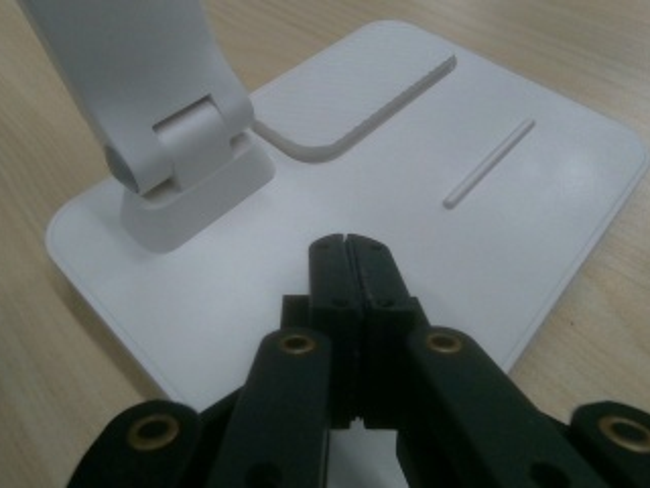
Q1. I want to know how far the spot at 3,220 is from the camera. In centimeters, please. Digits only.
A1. 14.7

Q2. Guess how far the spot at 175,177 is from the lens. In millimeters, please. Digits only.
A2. 110

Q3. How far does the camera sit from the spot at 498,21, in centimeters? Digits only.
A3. 23.5

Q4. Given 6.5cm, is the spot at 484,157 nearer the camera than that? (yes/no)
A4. no

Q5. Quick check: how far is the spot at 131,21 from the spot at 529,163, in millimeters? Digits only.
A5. 123

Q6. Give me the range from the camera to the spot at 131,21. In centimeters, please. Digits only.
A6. 9.3

